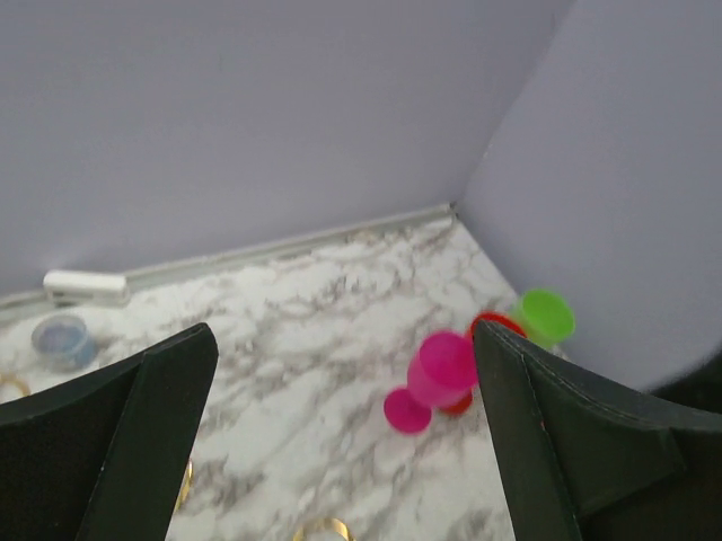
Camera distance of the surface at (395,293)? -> 787 mm or so.
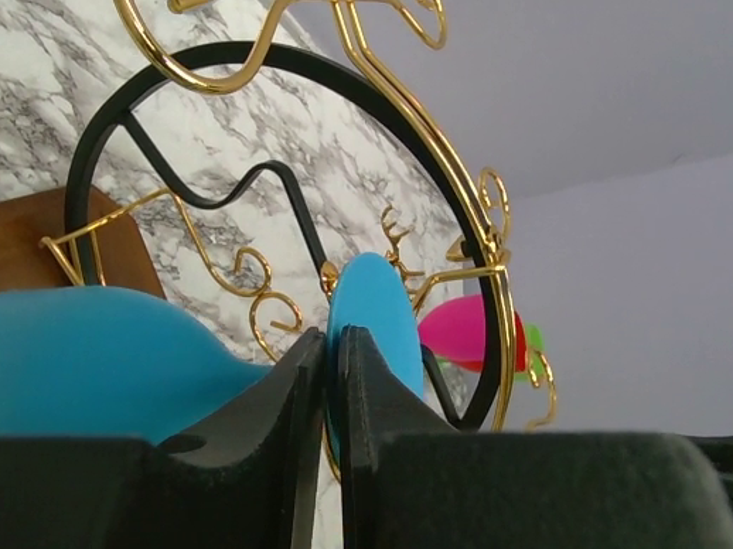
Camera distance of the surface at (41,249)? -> 338 mm or so.
